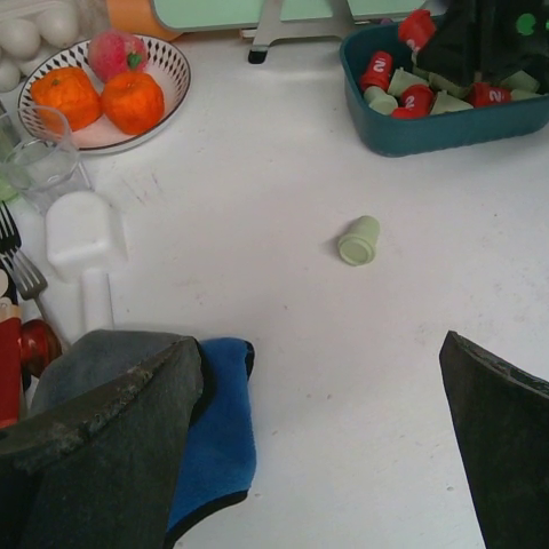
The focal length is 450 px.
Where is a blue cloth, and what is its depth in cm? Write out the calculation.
Position in the image: (217, 462)
Endpoints: (208, 515), (240, 340)
Size in pixels = sqrt((240 - 208)**2 + (515 - 340)**2) = 178 px
True size ~ 13.7 cm
Distance = focal length * true size / size in pixels = 450 * 13.7 / 178 = 34.6 cm
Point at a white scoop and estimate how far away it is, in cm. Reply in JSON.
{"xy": [86, 240], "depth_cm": 42.1}
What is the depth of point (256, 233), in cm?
46.4
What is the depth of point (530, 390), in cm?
8.7
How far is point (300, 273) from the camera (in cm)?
43.9
